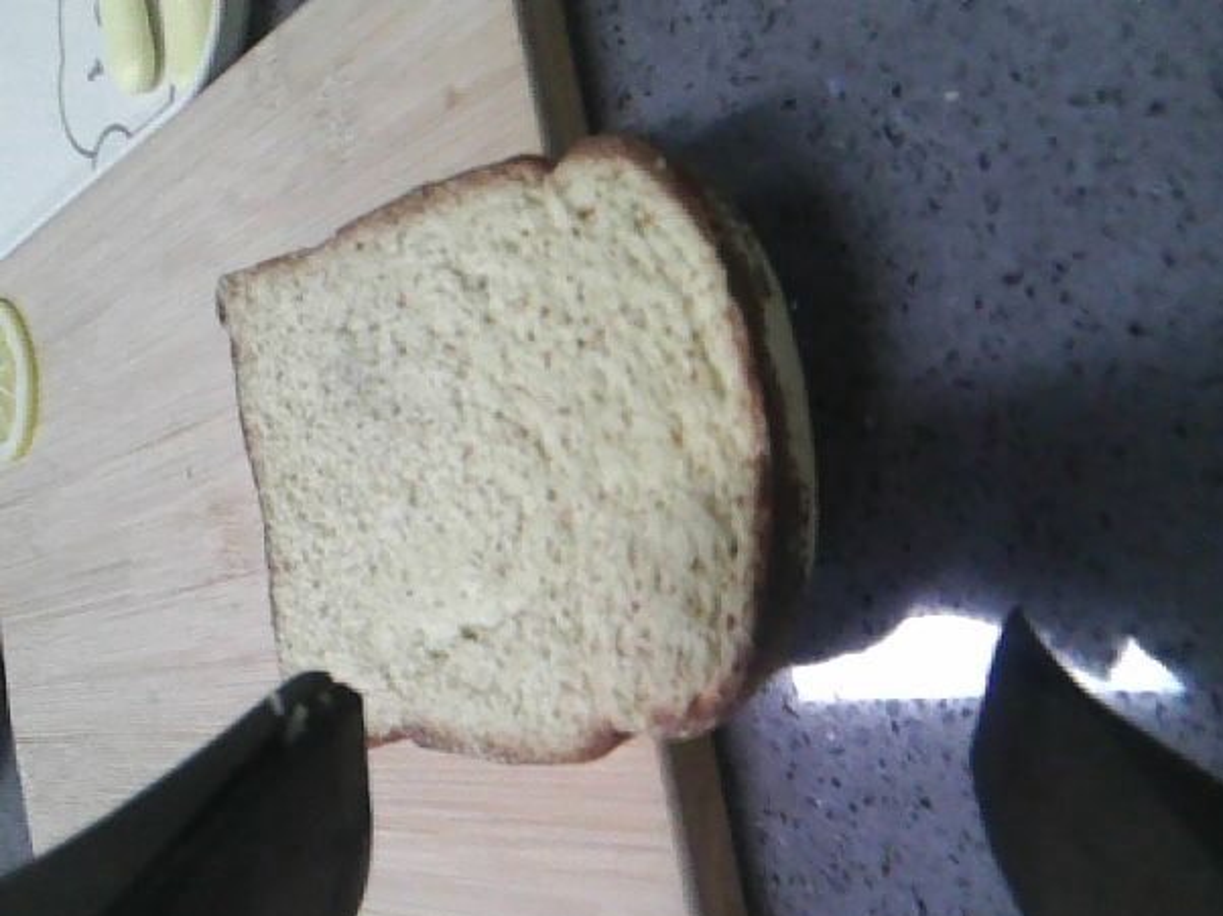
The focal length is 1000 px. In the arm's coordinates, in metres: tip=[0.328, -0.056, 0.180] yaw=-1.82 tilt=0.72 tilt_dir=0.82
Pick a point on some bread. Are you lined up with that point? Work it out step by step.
Bread: pixel (525, 411)
Spot straight below the gripper: (925, 628)
Offset right in the picture ≈ -0.062 m
Offset up in the picture ≈ 0.039 m
Picture right, in the arm's axes = (cos(yaw), sin(yaw)) = (cos(-1.82), sin(-1.82)) = (-0.247, -0.969)
Picture up, in the arm's axes = (-sin(yaw), cos(yaw)) = (0.969, -0.247)
Move = offset right × picture right + offset up × picture up = -0.062 × (-0.247, -0.969) + 0.039 × (0.969, -0.247) = (0.053, 0.050) m
Target = tip + move = (0.328, -0.056) + (0.053, 0.050) = (0.381, -0.006) m
Length of the move = √(0.053² + 0.050²) = 0.073 m
Lined up (within 0.02 m)? 0.073 ≥ 0.02, so no
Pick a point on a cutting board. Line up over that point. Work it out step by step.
Cutting board: pixel (590, 868)
Spot straight below the gripper: (925, 628)
Offset right in the picture ≈ -0.066 m
Offset up in the picture ≈ -0.054 m
Picture right, in the arm's axes = (cos(yaw), sin(yaw)) = (cos(-1.82), sin(-1.82)) = (-0.247, -0.969)
Picture up, in the arm's axes = (-sin(yaw), cos(yaw)) = (0.969, -0.247)
Move = offset right × picture right + offset up × picture up = -0.066 × (-0.247, -0.969) + (-0.054) × (0.969, -0.247) = (-0.036, 0.077) m
Target = tip + move = (0.328, -0.056) + (-0.036, 0.077) = (0.292, 0.021) m
Length of the move = √((-0.036)² + 0.077²) = 0.085 m
Lined up already (within 0.02 m)? 0.085 ≥ 0.02, so no
